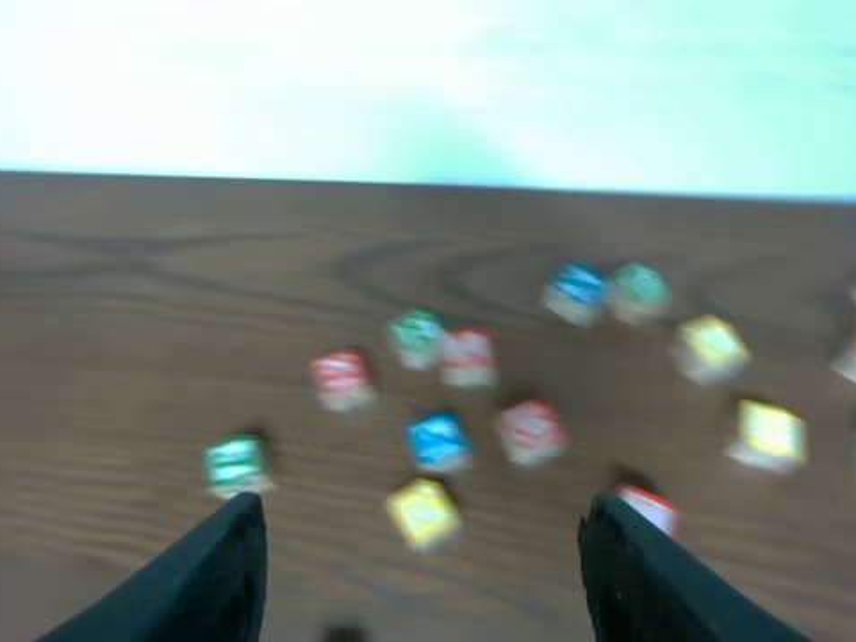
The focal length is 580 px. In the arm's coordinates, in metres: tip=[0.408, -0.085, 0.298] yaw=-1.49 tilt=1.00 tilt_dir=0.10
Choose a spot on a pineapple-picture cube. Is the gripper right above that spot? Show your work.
Pineapple-picture cube: at (765, 446)
Spot straight below the gripper: (435, 631)
Error right in the picture ≈ 0.214 m
Error up in the picture ≈ 0.103 m
Picture right, in the arm's axes = (cos(yaw), sin(yaw)) = (cos(-1.49), sin(-1.49)) = (0.081, -0.997)
Picture up, in the arm's axes = (-sin(yaw), cos(yaw)) = (0.997, 0.081)
Move = error right × picture right + error up × picture up = 0.214 × (0.081, -0.997) + 0.103 × (0.997, 0.081) = (0.120, -0.205) m
Target = tip + move = (0.408, -0.085) + (0.120, -0.205) = (0.528, -0.290) m
Distance to move = √(0.120² + (-0.205)²) = 0.238 m
Lined up (within 0.02 m)? 0.238 ≥ 0.02, so no
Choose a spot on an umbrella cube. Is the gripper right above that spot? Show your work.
Umbrella cube: at (576, 291)
Spot straight below the gripper: (435, 631)
Error right in the picture ≈ 0.110 m
Error up in the picture ≈ 0.225 m
Picture right, in the arm's axes = (cos(yaw), sin(yaw)) = (cos(-1.49), sin(-1.49)) = (0.081, -0.997)
Picture up, in the arm's axes = (-sin(yaw), cos(yaw)) = (0.997, 0.081)
Move = error right × picture right + error up × picture up = 0.110 × (0.081, -0.997) + 0.225 × (0.997, 0.081) = (0.233, -0.091) m
Target = tip + move = (0.408, -0.085) + (0.233, -0.091) = (0.641, -0.176) m
Distance to move = √(0.233² + (-0.091)²) = 0.250 m
Lined up (within 0.02 m)? 0.250 ≥ 0.02, so no
